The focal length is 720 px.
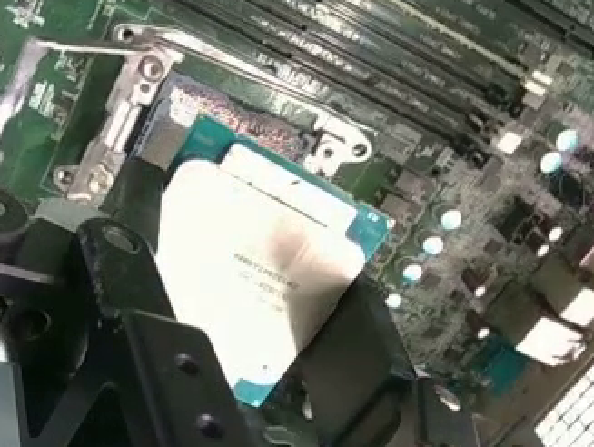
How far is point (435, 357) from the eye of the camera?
33.3 cm

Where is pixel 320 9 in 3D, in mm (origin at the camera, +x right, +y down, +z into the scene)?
(7, -72, 253)

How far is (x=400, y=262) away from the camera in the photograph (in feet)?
0.995

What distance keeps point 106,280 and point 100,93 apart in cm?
16.9

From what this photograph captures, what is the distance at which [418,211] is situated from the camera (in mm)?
298

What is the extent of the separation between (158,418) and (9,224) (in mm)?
43

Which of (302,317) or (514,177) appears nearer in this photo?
(302,317)

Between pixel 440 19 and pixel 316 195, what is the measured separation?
0.141 meters

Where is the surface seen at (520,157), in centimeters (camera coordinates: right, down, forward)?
(8.5, -2.5, 29.4)

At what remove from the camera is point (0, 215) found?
103 mm

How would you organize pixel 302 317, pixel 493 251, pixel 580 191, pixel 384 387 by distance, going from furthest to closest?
pixel 493 251 > pixel 580 191 > pixel 302 317 > pixel 384 387

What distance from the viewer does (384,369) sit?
0.133 meters

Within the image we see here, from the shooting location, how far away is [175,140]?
0.858ft

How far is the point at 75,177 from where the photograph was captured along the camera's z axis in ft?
0.851

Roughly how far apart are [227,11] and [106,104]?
53mm

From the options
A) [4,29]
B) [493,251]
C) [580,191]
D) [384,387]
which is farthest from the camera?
[493,251]

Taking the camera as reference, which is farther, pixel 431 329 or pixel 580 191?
pixel 431 329

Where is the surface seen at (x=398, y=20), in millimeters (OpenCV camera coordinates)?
(34, -69, 261)

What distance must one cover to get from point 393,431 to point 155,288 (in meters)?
0.048

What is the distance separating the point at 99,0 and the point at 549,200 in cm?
19.0

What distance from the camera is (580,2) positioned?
271 millimetres

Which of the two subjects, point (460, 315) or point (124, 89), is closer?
point (124, 89)

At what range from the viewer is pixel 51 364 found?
108 millimetres
